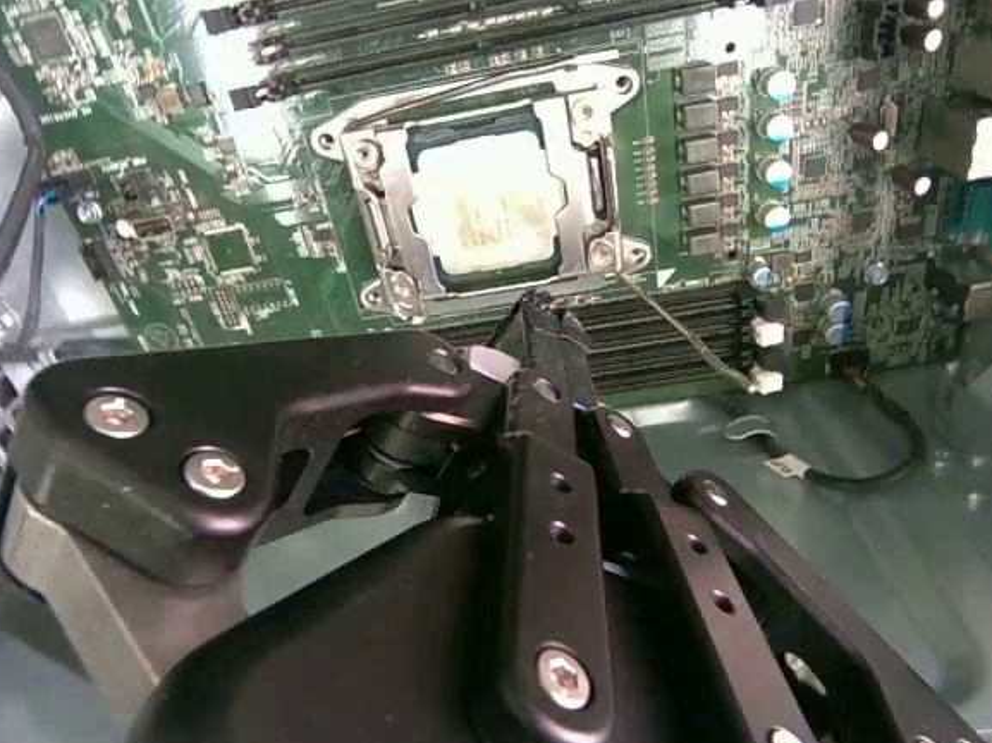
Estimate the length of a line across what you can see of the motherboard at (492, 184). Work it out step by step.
Physical size ≈ 29.7 cm
Opposite edges: (52, 184), (958, 184)
Apparent size = 958 - 52 = 906 px
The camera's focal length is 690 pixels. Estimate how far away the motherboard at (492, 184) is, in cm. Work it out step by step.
Distance from the camera = focal length * physical size / apparent size = 690 * 29.7 / 906 = 22.6 cm
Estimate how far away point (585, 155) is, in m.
0.211
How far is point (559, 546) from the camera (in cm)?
8.0
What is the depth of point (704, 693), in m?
0.071
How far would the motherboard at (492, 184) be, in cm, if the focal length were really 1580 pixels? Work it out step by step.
Distance from the camera = focal length * physical size / apparent size = 1580 * 29.7 / 906 = 51.8 cm
